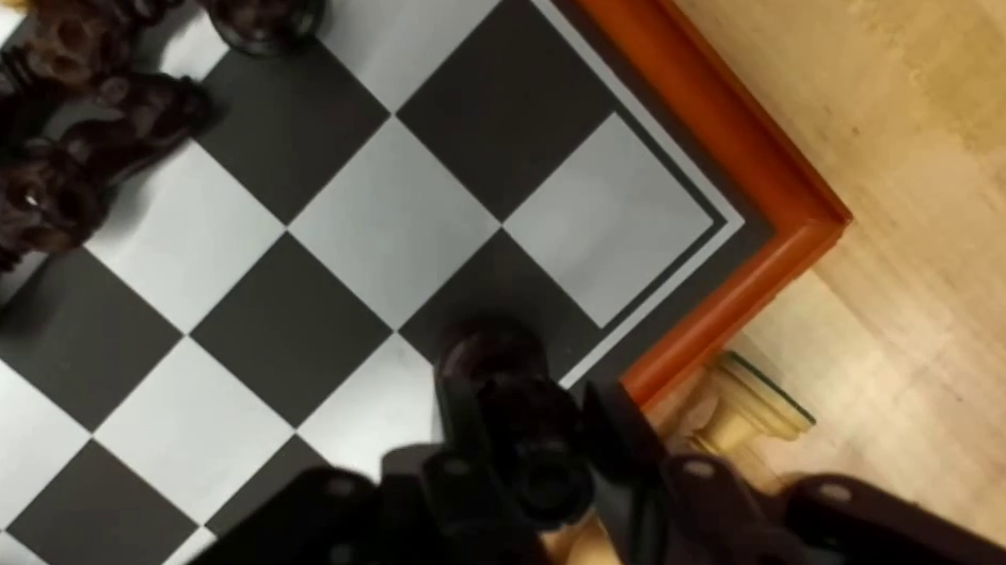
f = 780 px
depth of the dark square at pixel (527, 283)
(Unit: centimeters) 21.1
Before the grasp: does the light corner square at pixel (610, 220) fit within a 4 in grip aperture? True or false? true
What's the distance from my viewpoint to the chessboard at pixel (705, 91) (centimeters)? 20.2
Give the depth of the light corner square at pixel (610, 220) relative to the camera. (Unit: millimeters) 207
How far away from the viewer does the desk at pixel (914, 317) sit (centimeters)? 23.7
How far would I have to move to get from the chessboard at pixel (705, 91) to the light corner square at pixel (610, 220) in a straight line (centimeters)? 4.0
